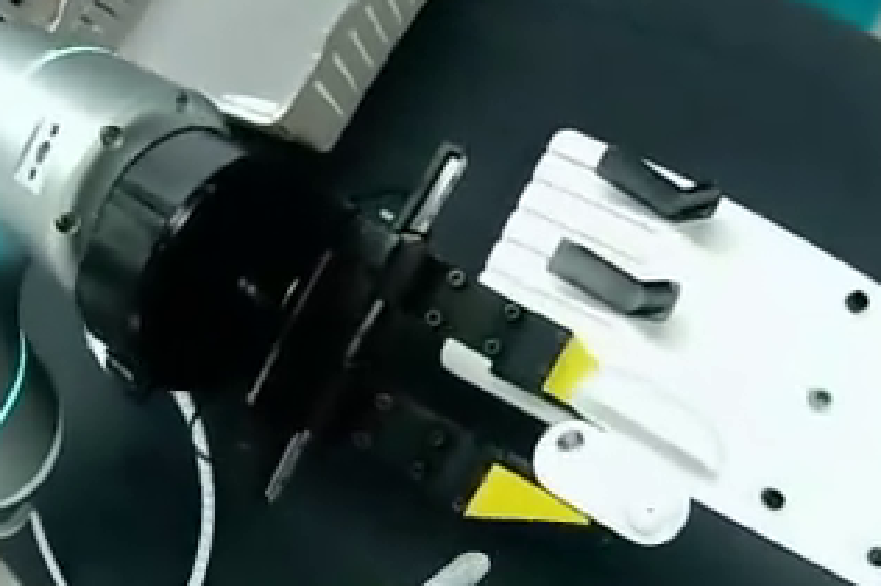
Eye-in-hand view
From the image, the width of the open case is estimated at 0.024 meters.
As far as I can tell, the open case is 0.161 meters from the camera.
